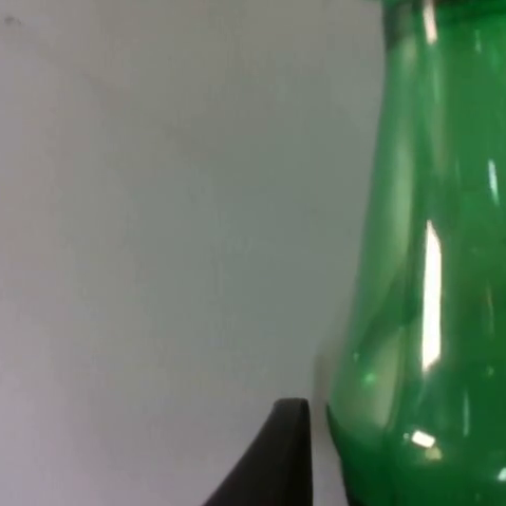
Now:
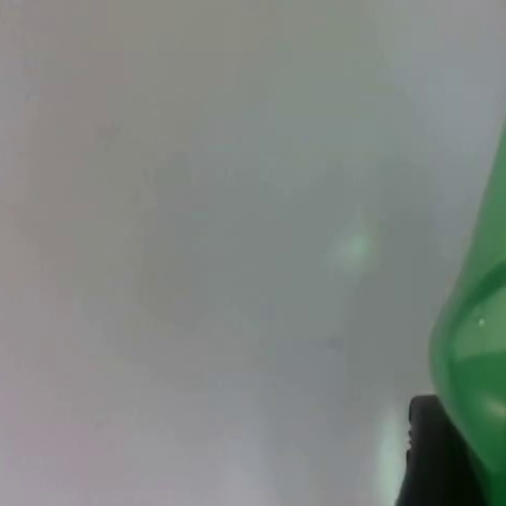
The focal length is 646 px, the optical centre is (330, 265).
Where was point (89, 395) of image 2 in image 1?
[199, 324]
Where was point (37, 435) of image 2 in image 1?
[136, 373]
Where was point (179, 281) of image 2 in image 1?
[314, 172]
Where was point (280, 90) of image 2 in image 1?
out of view
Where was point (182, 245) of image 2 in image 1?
[318, 119]
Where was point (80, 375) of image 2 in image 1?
[188, 298]
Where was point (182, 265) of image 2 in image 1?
[318, 149]
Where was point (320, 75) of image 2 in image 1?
out of view
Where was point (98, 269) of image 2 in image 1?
[206, 154]
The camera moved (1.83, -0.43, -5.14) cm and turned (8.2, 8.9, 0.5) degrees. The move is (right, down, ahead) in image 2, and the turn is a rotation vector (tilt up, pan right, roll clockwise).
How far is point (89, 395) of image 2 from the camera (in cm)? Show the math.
Match in image 1: (199, 324)
Lens distortion: small
With the camera's turn undone = (199, 324) rotated by (-8.2, -8.9, -0.5) degrees = (86, 426)
Shift in y = 426 - 395 = 31 px
Pixels from centre = 426 - 265 = 161 px
Depth = (focal length * move down - pixels from centre * move ahead) / shift = (646 * (-0.43) - 161 * (-5.14)) / 31 = (-277.78 - (-827.54)) / 31 = 549.76 / 31 = 17.7 cm
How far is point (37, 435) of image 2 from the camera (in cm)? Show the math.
Match in image 1: (136, 373)
Lens distortion: small
With the camera's turn undone = (136, 373) rotated by (-8.2, -8.9, -0.5) degrees = (12, 484)
Shift in y = 484 - 435 = 49 px
Pixels from centre = 484 - 265 = 219 px
Depth = (focal length * move down - pixels from centre * move ahead) / shift = (646 * (-0.43) - 219 * (-5.14)) / 49 = (-277.78 - (-1125.66)) / 49 = 847.88 / 49 = 17.3 cm
